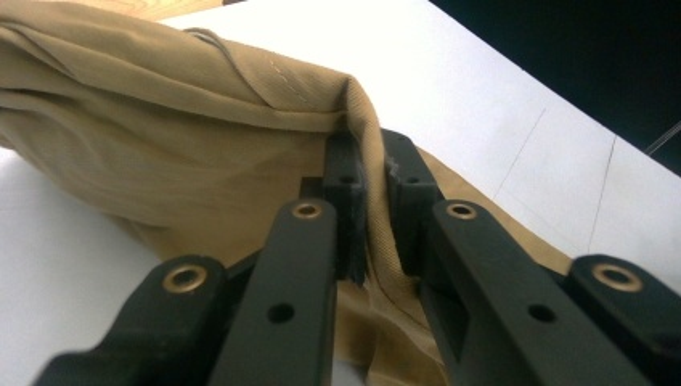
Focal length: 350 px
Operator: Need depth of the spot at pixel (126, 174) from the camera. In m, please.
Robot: The depth is 0.144 m.
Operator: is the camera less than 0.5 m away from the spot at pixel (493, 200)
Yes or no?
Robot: Yes
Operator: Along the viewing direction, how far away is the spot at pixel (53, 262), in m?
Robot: 0.164 m.
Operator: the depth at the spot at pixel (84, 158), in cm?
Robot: I'd estimate 14.0 cm.
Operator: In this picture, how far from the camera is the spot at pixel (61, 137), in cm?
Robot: Maybe 13.6 cm.
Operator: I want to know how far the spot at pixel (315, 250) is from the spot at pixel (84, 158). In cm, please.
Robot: Straight line: 12.5 cm.
